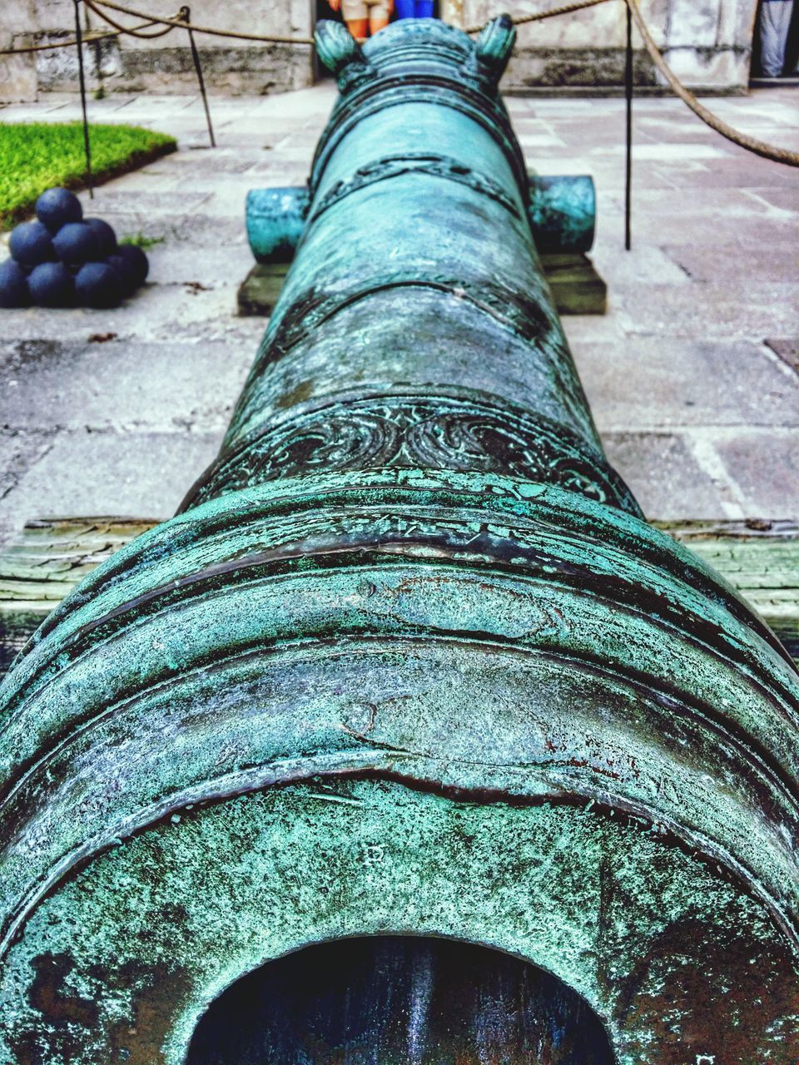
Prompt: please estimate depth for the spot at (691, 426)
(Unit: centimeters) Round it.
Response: Approx. 277 centimeters

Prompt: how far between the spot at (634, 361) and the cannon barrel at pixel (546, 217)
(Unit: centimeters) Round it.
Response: Approx. 37 centimeters

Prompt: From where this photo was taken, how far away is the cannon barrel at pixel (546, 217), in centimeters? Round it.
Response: Approx. 312 centimeters

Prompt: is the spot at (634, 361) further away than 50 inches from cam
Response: Yes

